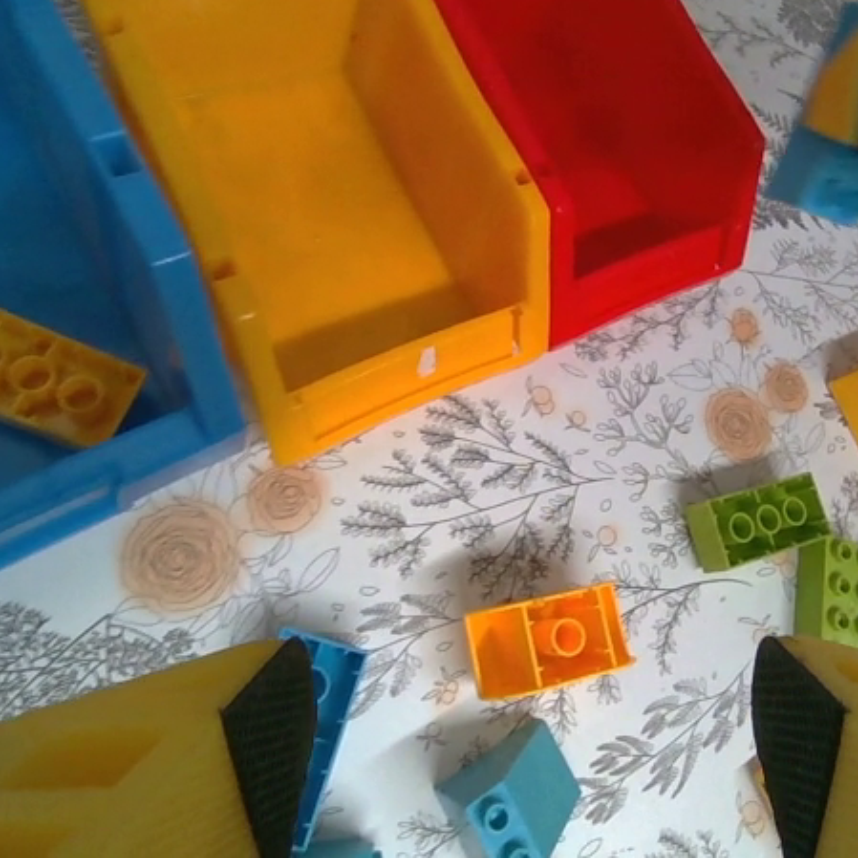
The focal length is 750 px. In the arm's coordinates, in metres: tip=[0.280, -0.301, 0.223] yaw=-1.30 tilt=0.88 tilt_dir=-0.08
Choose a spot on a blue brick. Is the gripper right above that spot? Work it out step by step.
Blue brick: at (514, 799)
Where the gripper would land: (327, 677)
Error right in the picture ≈ 0.062 m
Error up in the picture ≈ -0.039 m
Picture right, in the arm's axes = (cos(yaw), sin(yaw)) = (cos(-1.30), sin(-1.30)) = (0.267, -0.964)
Picture up, in the arm's axes = (-sin(yaw), cos(yaw)) = (0.964, 0.267)
Move = error right × picture right + error up × picture up = 0.062 × (0.267, -0.964) + (-0.039) × (0.964, 0.267) = (-0.021, -0.070) m
New position = tip + move = (0.280, -0.301) + (-0.021, -0.070) = (0.259, -0.371) m
Length of the move = √((-0.021)² + (-0.070)²) = 0.073 m
Lined up (within 0.02 m)? 0.073 ≥ 0.02, so no
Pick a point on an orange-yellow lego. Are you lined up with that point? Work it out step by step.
Orange-yellow lego: at (532, 646)
Where the gripper would land: (327, 677)
Error right in the picture ≈ 0.067 m
Error up in the picture ≈ 0.009 m
Picture right, in the arm's axes = (cos(yaw), sin(yaw)) = (cos(-1.30), sin(-1.30)) = (0.267, -0.964)
Picture up, in the arm's axes = (-sin(yaw), cos(yaw)) = (0.964, 0.267)
Move = error right × picture right + error up × picture up = 0.067 × (0.267, -0.964) + 0.009 × (0.964, 0.267) = (0.027, -0.062) m
New position = tip + move = (0.280, -0.301) + (0.027, -0.062) = (0.307, -0.363) m
Length of the move = √(0.027² + (-0.062)²) = 0.068 m
Lined up (within 0.02 m)? 0.068 ≥ 0.02, so no
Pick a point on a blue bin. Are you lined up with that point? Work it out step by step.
Blue bin: at (35, 209)
Where the gripper would land: (327, 677)
Error right in the picture ≈ -0.120 m
Error up in the picture ≈ 0.168 m
Picture right, in the arm's axes = (cos(yaw), sin(yaw)) = (cos(-1.30), sin(-1.30)) = (0.267, -0.964)
Picture up, in the arm's axes = (-sin(yaw), cos(yaw)) = (0.964, 0.267)
Move = error right × picture right + error up × picture up = -0.120 × (0.267, -0.964) + 0.168 × (0.964, 0.267) = (0.130, 0.161) m
New position = tip + move = (0.280, -0.301) + (0.130, 0.161) = (0.410, -0.140) m
Length of the move = √(0.130² + 0.161²) = 0.207 m
Lined up (within 0.02 m)? 0.207 ≥ 0.02, so no
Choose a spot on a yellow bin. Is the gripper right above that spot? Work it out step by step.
Yellow bin: at (362, 207)
Where the gripper would land: (327, 677)
Error right in the picture ≈ 0.002 m
Error up in the picture ≈ 0.198 m
Picture right, in the arm's axes = (cos(yaw), sin(yaw)) = (cos(-1.30), sin(-1.30)) = (0.267, -0.964)
Picture up, in the arm's axes = (-sin(yaw), cos(yaw)) = (0.964, 0.267)
Move = error right × picture right + error up × picture up = 0.002 × (0.267, -0.964) + 0.198 × (0.964, 0.267) = (0.191, 0.051) m
New position = tip + move = (0.280, -0.301) + (0.191, 0.051) = (0.471, -0.250) m
Length of the move = √(0.191² + 0.051²) = 0.198 m
Lined up (within 0.02 m)? 0.198 ≥ 0.02, so no
